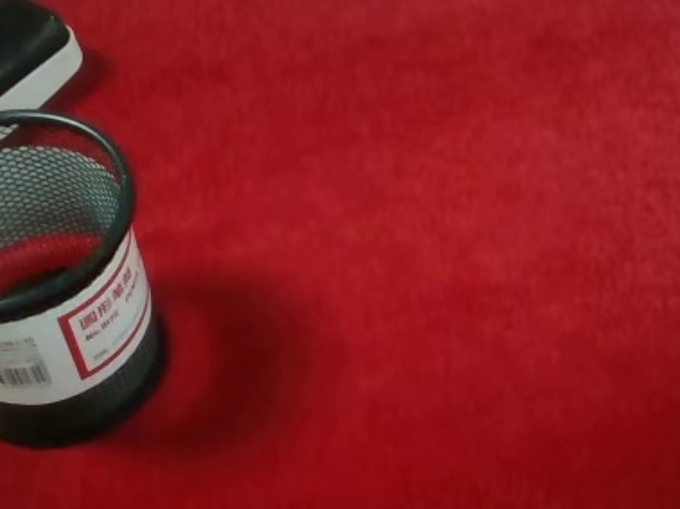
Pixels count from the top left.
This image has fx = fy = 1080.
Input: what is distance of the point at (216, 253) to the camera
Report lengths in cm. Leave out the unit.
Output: 46.8
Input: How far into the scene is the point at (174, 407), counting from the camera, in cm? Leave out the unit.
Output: 42.2
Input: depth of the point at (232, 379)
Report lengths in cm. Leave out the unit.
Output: 42.9
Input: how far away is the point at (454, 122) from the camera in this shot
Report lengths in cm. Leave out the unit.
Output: 51.3
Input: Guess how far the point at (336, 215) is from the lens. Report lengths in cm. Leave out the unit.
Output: 47.9
